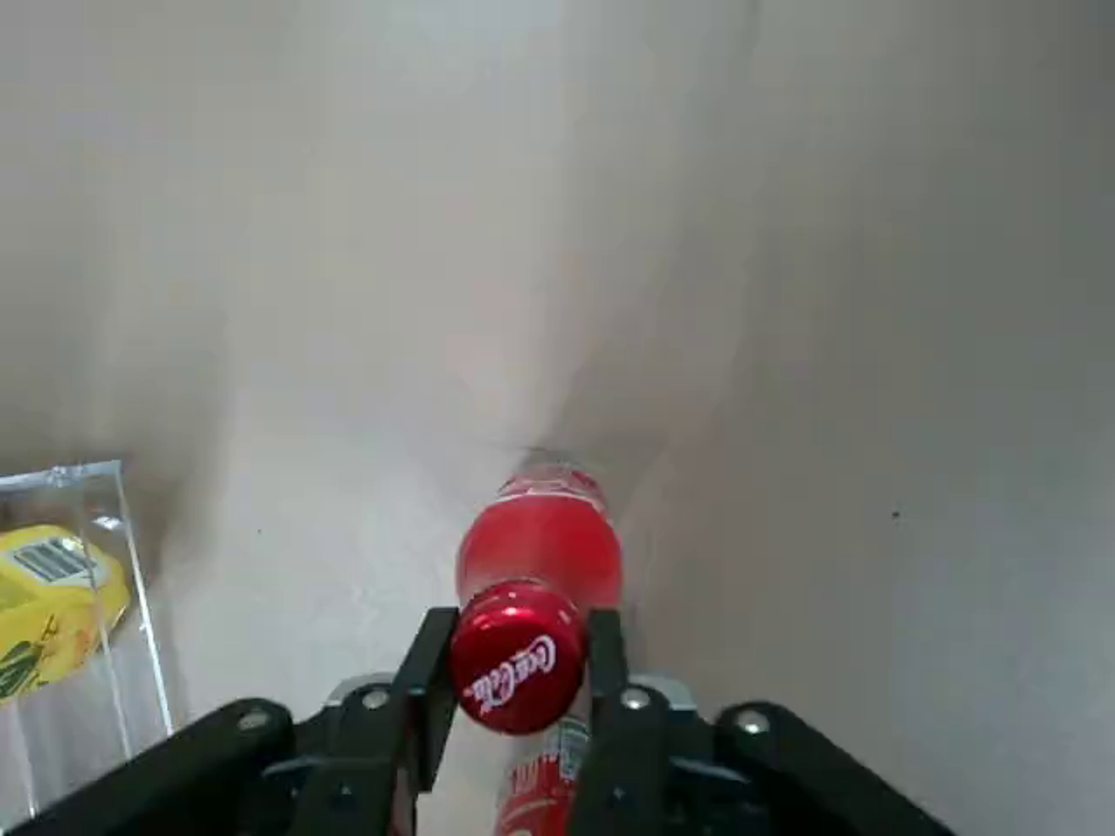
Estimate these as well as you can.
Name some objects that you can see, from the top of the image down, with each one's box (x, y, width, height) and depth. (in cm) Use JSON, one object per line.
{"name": "red Coca-Cola can", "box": [451, 458, 171, 277], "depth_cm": 17.0}
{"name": "clear plastic box", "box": [0, 462, 172, 372], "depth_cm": 33.1}
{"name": "yellow package", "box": [0, 524, 131, 180], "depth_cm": 28.0}
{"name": "red Coca-Cola can", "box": [495, 716, 94, 120], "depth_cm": 26.6}

